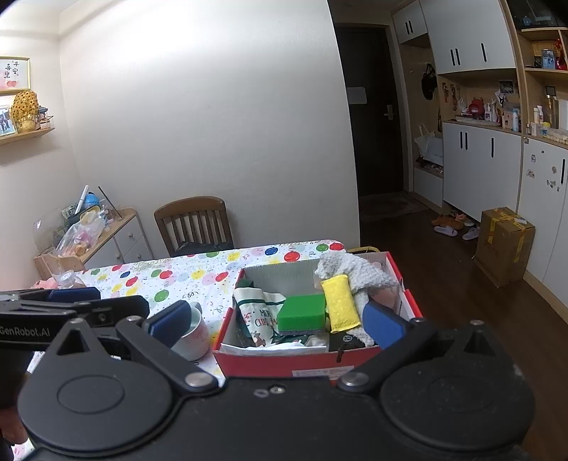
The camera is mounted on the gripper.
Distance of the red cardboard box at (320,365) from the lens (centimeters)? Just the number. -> 30.0
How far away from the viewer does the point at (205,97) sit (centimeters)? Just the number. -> 118.9
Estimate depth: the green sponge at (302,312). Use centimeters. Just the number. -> 37.7
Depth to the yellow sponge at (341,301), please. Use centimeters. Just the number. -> 37.4
